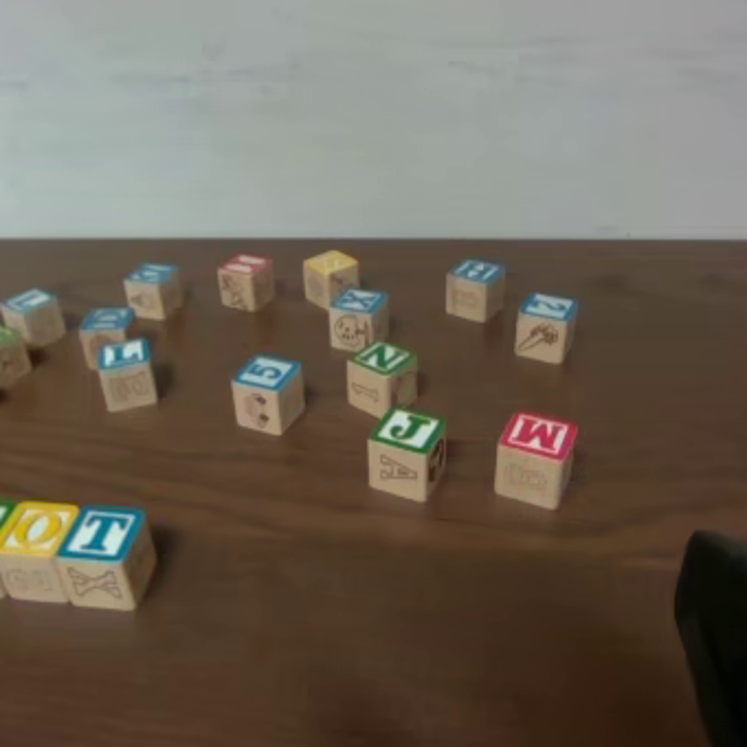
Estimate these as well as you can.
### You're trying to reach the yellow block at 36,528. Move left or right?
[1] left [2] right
[1]

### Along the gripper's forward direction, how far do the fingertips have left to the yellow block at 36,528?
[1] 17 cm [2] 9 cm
[1]

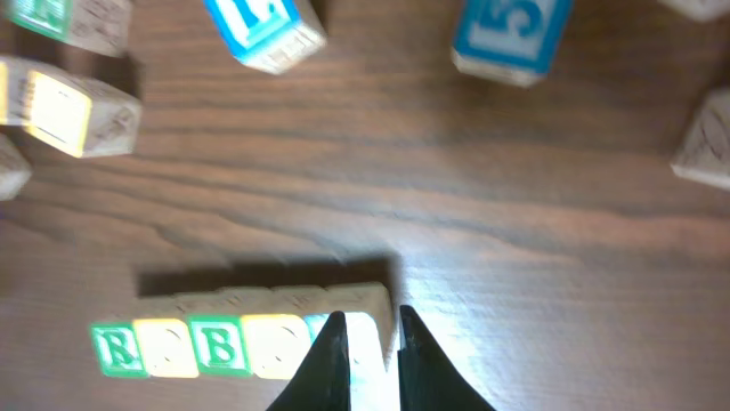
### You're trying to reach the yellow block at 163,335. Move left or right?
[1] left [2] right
[1]

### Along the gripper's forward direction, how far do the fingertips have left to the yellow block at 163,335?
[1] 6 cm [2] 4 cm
[1]

